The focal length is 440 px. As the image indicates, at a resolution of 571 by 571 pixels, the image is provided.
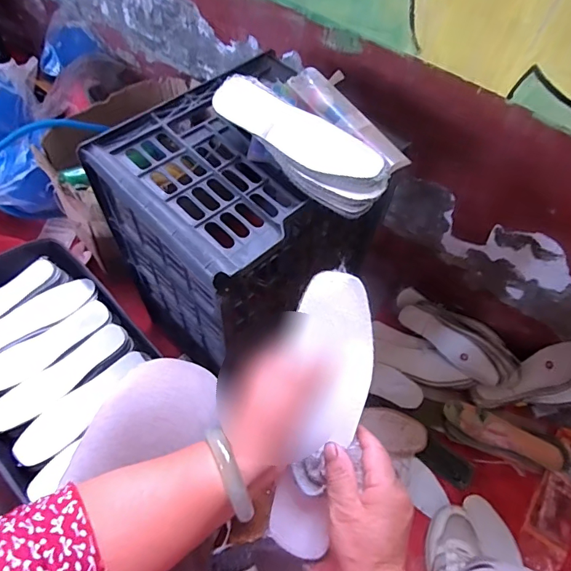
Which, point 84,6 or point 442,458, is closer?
point 442,458

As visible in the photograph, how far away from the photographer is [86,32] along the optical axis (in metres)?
1.102

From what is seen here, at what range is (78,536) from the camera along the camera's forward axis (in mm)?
284

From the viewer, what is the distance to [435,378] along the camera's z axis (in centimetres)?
89.6

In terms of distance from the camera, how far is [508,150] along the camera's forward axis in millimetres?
637

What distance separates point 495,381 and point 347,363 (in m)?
0.583

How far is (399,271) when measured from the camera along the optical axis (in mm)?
968

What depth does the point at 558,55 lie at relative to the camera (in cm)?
53.0

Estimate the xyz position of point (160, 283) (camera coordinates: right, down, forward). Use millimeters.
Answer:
(-204, -3, 713)

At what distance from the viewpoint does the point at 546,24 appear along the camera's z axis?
1.701ft

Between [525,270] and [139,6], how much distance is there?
0.942 m

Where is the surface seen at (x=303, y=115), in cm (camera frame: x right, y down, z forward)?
(2.1, -20.4, 53.1)

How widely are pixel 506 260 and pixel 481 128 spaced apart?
0.247m

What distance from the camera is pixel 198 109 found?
0.598 metres

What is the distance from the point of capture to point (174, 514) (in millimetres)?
296

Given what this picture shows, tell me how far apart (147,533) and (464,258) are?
0.726 m

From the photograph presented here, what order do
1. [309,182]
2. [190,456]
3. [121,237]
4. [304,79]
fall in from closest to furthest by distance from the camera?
[190,456] < [309,182] < [304,79] < [121,237]

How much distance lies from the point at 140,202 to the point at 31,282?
445mm

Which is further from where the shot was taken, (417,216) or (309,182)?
(417,216)

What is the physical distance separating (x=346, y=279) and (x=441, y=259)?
56.8 centimetres

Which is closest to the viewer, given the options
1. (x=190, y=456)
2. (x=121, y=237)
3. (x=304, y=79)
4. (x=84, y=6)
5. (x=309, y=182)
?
(x=190, y=456)

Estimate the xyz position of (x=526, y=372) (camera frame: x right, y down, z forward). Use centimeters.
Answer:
(46.8, 17.0, 84.9)

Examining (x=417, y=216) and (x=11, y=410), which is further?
(x=417, y=216)
